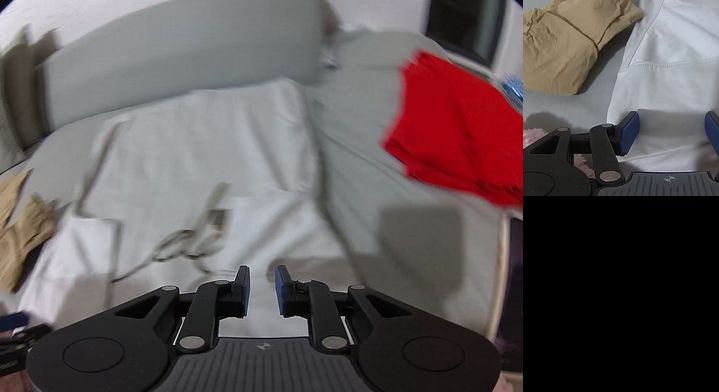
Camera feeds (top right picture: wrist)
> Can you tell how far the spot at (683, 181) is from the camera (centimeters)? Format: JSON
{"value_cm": 6.2}
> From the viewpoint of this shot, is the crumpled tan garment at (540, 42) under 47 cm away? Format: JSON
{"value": true}
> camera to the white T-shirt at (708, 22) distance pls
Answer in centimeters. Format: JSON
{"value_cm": 20.4}
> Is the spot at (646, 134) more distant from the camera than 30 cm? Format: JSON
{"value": false}
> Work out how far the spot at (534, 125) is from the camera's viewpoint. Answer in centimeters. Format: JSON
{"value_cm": 18.8}
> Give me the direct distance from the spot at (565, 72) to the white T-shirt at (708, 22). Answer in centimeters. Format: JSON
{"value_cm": 16.4}
